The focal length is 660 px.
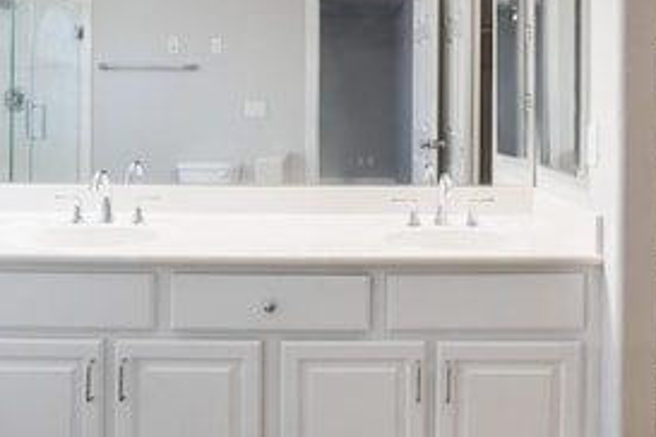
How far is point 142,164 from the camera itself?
7.72ft

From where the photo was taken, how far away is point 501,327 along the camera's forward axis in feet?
6.14

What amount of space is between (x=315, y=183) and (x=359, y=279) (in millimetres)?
612

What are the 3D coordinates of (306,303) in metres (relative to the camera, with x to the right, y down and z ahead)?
(-0.06, 0.22, 1.86)

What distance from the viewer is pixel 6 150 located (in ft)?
7.69

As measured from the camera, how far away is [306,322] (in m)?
1.87

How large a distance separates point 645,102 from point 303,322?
1.07m

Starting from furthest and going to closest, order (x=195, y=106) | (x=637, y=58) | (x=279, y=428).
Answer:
(x=195, y=106) > (x=279, y=428) > (x=637, y=58)

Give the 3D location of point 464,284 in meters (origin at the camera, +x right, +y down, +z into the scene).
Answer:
(0.37, 0.17, 1.84)

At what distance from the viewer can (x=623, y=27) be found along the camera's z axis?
161 cm

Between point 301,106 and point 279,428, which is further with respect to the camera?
point 301,106

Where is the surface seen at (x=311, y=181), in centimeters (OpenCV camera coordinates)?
(-6, -15, 237)

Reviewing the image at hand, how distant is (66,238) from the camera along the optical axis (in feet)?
7.13

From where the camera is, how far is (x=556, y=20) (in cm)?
197

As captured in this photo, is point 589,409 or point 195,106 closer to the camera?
point 589,409

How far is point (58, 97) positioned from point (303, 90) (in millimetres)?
865

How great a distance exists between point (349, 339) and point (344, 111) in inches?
32.9

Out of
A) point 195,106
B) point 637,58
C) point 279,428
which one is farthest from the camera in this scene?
point 195,106

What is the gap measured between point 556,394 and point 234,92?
1394 millimetres

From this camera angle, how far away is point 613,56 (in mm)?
1657

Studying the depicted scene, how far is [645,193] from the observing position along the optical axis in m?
1.68

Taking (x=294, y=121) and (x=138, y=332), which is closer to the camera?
(x=138, y=332)

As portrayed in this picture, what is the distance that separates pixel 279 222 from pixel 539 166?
3.00 feet
